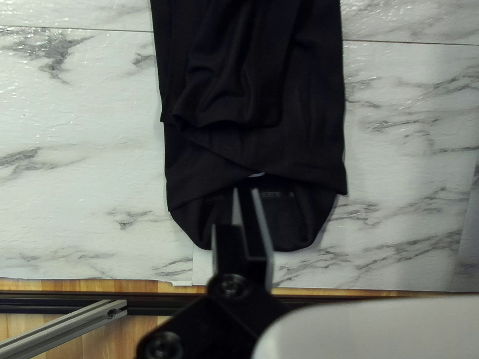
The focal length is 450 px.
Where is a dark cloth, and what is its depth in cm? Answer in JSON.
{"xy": [246, 16], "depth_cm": 41.4}
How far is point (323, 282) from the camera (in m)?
0.531
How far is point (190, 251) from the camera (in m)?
0.516
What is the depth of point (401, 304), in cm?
7.9
